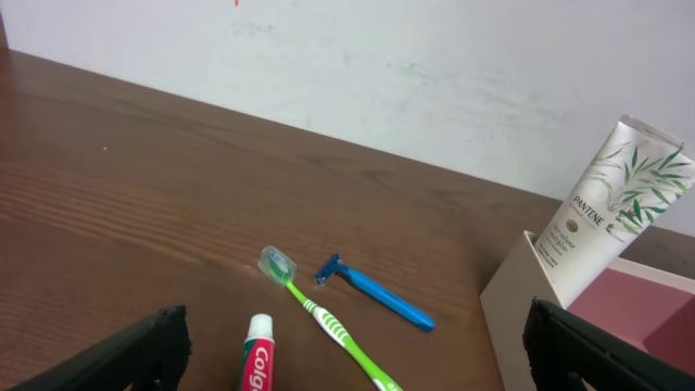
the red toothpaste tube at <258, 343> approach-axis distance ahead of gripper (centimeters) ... 10.0
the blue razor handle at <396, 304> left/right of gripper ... right
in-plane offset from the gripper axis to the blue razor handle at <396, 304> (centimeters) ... right 4.2, then down 15.5
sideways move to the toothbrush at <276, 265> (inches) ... left 2.6
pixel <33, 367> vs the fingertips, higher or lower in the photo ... lower
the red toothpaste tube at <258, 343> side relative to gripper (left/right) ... left
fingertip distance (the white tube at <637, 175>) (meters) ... 0.252
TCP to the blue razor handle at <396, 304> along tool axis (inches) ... 6.8
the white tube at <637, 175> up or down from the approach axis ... down
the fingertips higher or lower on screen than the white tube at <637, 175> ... lower
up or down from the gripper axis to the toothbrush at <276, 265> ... down
